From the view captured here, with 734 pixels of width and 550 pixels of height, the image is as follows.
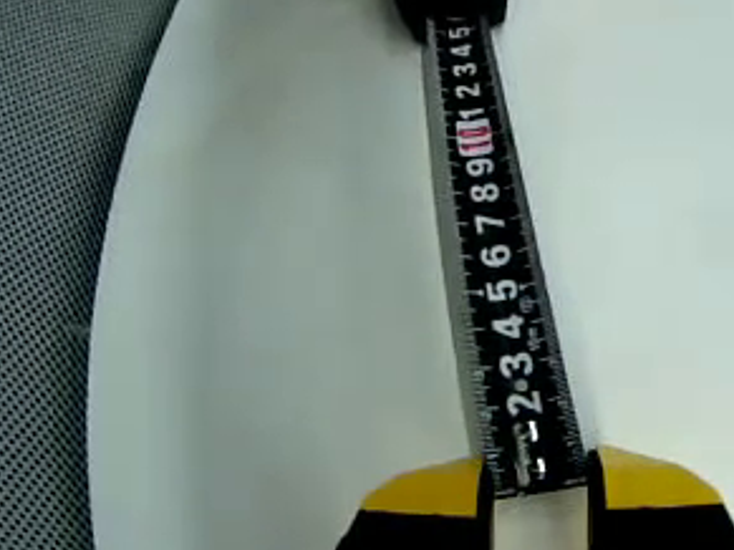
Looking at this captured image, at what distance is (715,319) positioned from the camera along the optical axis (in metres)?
0.123

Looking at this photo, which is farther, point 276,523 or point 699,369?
point 276,523

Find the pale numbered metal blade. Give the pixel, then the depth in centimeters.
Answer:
(493, 251), 14.2 centimeters

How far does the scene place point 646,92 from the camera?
0.155 metres

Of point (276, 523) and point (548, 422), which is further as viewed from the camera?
point (276, 523)

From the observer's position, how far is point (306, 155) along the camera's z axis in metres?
0.192

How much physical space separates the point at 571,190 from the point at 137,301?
163mm

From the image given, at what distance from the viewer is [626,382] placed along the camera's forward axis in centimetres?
12.7

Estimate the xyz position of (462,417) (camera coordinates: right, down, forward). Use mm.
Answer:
(24, 39, 140)

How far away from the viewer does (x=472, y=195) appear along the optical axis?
150 mm

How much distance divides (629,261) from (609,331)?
22 mm

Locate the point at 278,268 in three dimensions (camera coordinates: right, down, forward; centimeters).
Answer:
(-3.0, -0.2, 17.8)

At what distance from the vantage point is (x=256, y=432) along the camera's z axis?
0.159 metres

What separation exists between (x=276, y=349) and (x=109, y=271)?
93 mm

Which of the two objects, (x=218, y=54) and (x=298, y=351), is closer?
(x=298, y=351)

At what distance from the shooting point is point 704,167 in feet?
0.456

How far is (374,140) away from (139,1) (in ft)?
0.695

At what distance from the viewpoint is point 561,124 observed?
162 millimetres
